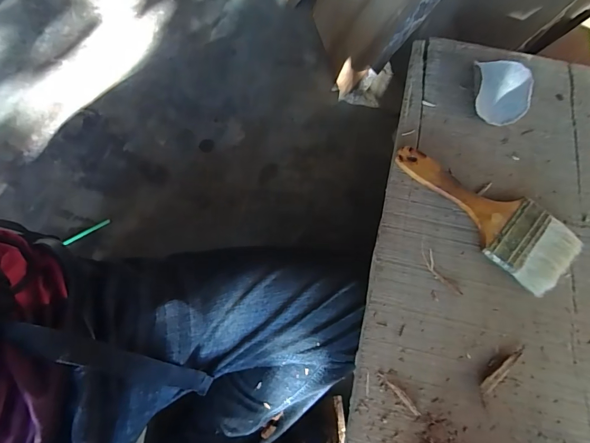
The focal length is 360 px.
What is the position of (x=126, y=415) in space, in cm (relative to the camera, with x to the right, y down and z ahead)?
(-16.7, 19.2, 35.9)

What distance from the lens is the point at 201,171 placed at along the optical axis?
2.374 feet

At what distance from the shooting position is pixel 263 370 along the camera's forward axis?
0.46 metres

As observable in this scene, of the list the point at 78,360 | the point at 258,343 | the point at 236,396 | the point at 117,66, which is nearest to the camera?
the point at 78,360

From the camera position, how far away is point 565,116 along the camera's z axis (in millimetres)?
405

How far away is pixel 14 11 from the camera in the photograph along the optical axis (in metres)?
0.89

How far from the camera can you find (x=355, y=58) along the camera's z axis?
759 mm

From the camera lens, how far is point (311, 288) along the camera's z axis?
0.42m

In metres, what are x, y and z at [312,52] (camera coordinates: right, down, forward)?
(0.041, -0.401, 0.856)

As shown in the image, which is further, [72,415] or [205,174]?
[205,174]

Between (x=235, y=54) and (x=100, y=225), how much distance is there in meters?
0.47

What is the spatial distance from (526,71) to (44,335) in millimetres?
542

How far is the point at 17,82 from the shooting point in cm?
80.4

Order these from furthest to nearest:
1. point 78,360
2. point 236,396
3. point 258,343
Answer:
point 236,396, point 258,343, point 78,360

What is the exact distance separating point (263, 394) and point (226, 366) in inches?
3.20

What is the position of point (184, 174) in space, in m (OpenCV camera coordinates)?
(-0.221, -0.094, 0.722)

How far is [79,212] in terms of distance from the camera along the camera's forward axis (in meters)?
0.70

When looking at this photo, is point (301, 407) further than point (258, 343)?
Yes

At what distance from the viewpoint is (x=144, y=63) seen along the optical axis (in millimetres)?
831

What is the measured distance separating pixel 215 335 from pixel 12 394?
178 millimetres

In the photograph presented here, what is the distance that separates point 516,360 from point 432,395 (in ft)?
0.26

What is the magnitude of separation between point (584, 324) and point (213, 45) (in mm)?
858

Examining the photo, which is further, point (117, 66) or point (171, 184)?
point (117, 66)
